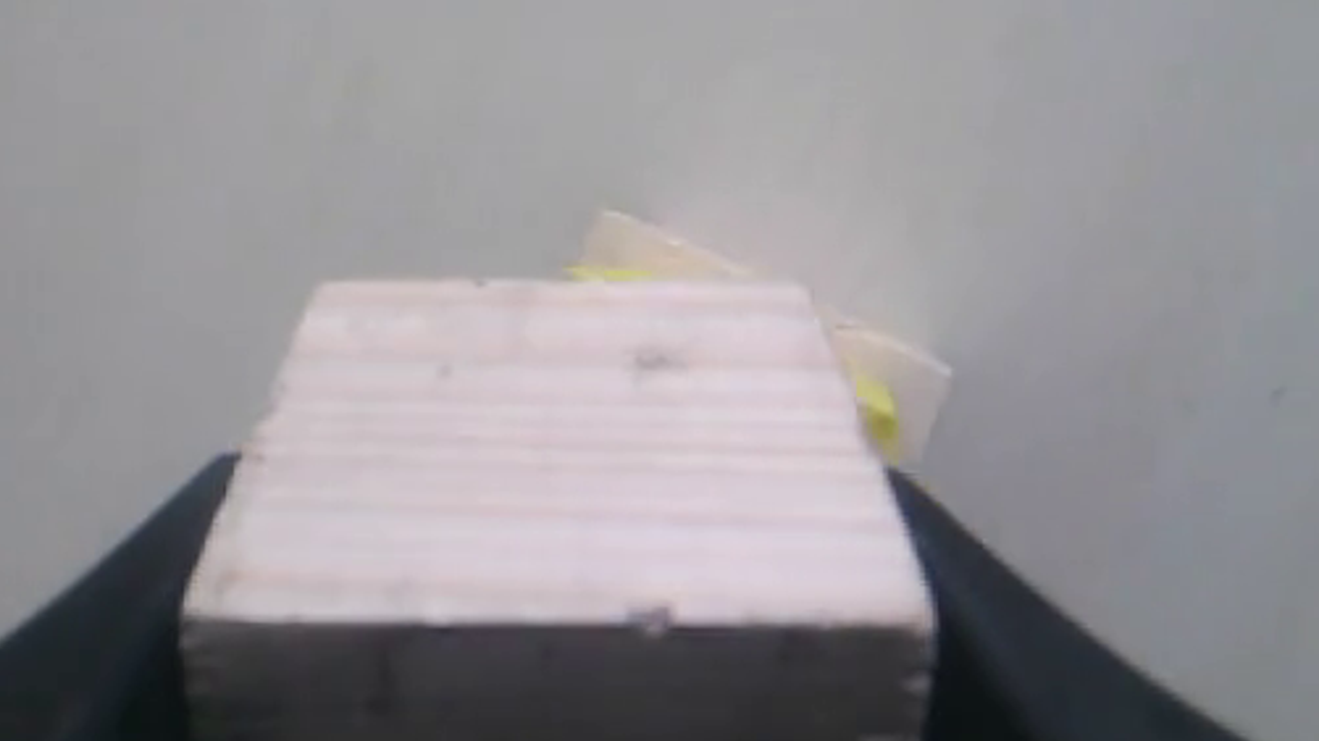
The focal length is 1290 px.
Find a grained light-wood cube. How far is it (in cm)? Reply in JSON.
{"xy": [558, 605], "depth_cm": 8.1}
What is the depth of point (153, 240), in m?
0.384
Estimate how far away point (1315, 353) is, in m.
0.317
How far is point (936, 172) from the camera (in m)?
0.338
